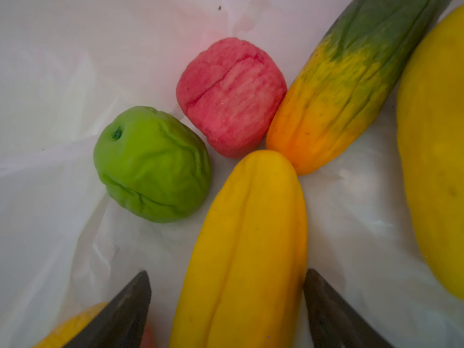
If you cut the photo vertically between the green fruit @ column 151, row 164 and the long yellow fruit @ column 247, row 241, would the long yellow fruit @ column 247, row 241 be on the right-hand piece?
Answer:
yes
A tight bounding box around the green fruit @ column 151, row 164 must grow to also include the long yellow fruit @ column 247, row 241. Which side edge has to be pushed outward, the left or right one?
Answer:
right
